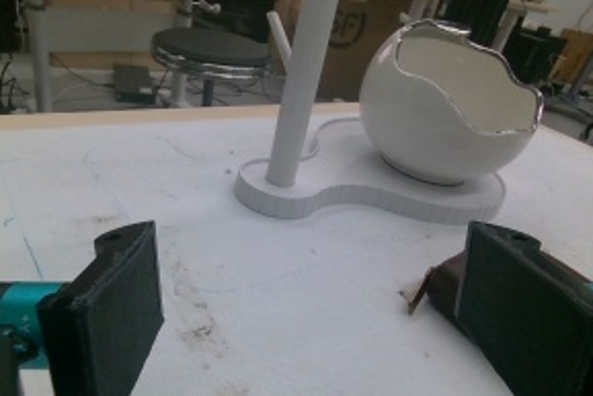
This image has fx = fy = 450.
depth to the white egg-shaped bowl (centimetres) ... 29.3
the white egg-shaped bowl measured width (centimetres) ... 12.5
